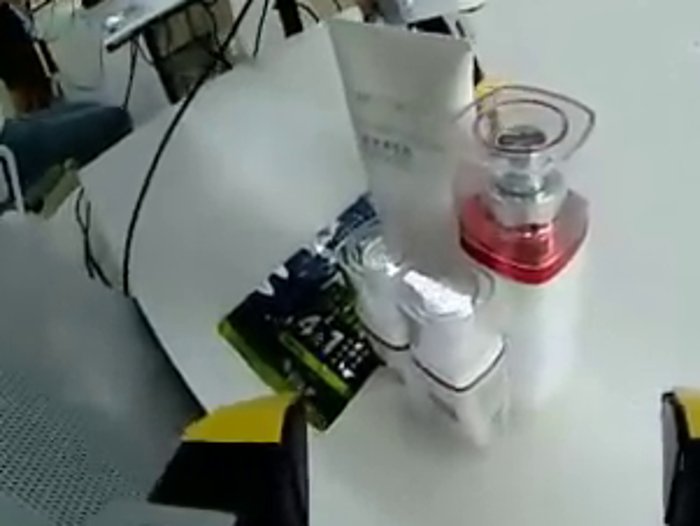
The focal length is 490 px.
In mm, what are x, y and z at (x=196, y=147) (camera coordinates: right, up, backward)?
(-167, 113, -495)

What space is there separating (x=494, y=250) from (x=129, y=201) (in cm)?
41.9

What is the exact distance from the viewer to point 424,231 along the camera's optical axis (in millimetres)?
177

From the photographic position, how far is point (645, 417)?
0.208m

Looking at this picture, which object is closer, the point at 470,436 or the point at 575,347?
the point at 470,436

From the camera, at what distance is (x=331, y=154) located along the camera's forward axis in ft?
1.390

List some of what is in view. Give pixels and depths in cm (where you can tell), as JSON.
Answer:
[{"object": "clear cap", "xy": [524, 217]}, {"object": "tall white tube", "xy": [403, 136], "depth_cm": 16.2}, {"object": "low clear-capped jar", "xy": [436, 322]}]

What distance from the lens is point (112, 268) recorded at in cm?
40.7

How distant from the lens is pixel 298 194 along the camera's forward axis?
0.398 meters

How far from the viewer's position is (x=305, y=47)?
23.72 inches

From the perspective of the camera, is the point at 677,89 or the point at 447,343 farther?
the point at 677,89

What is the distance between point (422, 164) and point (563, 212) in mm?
51

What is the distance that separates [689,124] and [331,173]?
31.2 cm

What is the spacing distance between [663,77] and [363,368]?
1.287ft

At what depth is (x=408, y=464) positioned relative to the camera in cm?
23.5

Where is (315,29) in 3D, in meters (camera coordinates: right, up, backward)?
(-0.063, 0.324, -0.644)

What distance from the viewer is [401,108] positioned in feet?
0.511

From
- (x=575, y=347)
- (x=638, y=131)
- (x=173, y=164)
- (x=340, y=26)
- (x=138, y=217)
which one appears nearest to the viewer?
(x=340, y=26)
